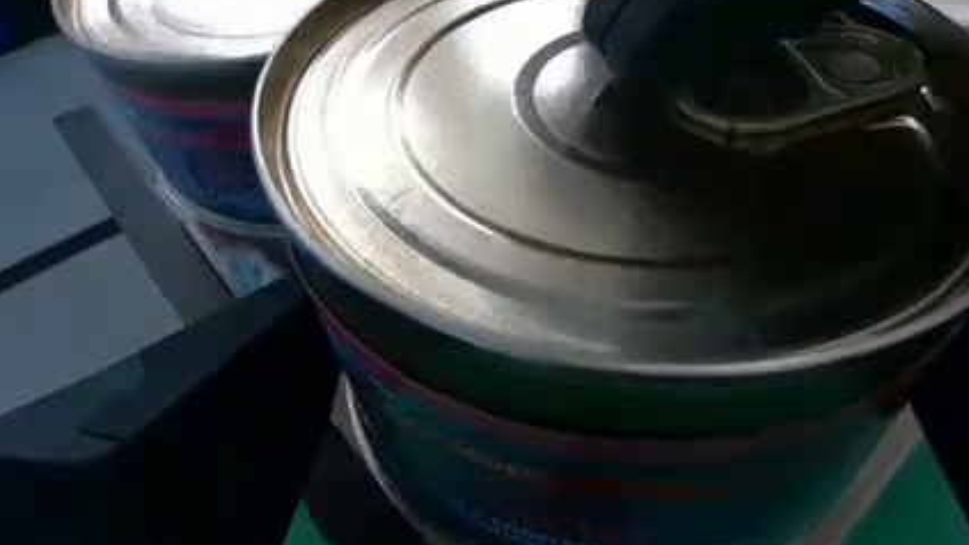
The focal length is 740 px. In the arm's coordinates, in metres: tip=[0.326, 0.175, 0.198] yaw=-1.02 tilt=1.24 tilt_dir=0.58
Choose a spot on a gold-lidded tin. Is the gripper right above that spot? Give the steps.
Gold-lidded tin: pixel (640, 172)
Going straight down, the gripper lands at: (622, 296)
Gap right in the picture ≈ 0.003 m
Gap up in the picture ≈ -0.009 m (as if seen from straight overhead; perspective puts the point's pixel above the landing spot)
Picture right, in the arm's axes = (cos(yaw), sin(yaw)) = (cos(-1.02), sin(-1.02)) = (0.523, -0.852)
Picture up, in the arm's axes = (-sin(yaw), cos(yaw)) = (0.852, 0.523)
Move = gap right × picture right + gap up × picture up = 0.003 × (0.523, -0.852) + (-0.009) × (0.852, 0.523) = (-0.006, -0.007) m
New position = tip + move = (0.326, 0.175) + (-0.006, -0.007) = (0.320, 0.168) m
Length of the move = √((-0.006)² + (-0.007)²) = 0.009 m
Lined up (within 0.02 m)? 0.009 < 0.02, so yes
